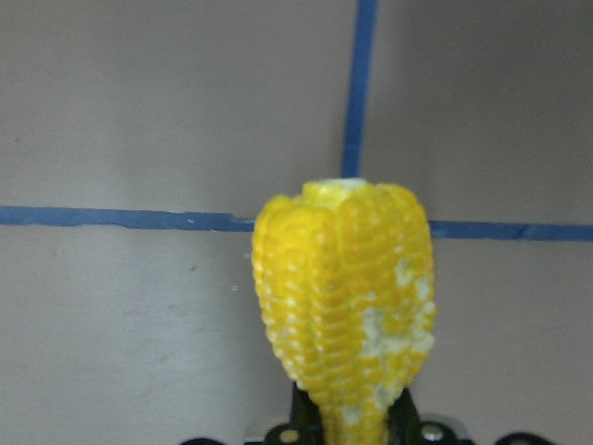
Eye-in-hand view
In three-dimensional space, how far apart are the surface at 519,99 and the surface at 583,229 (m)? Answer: I get 0.086 m.
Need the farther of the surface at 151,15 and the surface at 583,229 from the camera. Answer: Looks like the surface at 583,229.
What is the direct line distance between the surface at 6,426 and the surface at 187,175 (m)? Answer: I get 0.193 m.
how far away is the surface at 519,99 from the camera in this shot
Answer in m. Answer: Around 0.246 m.
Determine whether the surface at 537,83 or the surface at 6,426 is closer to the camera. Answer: The surface at 537,83 is in front.
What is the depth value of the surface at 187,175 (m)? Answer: Maybe 0.252 m.
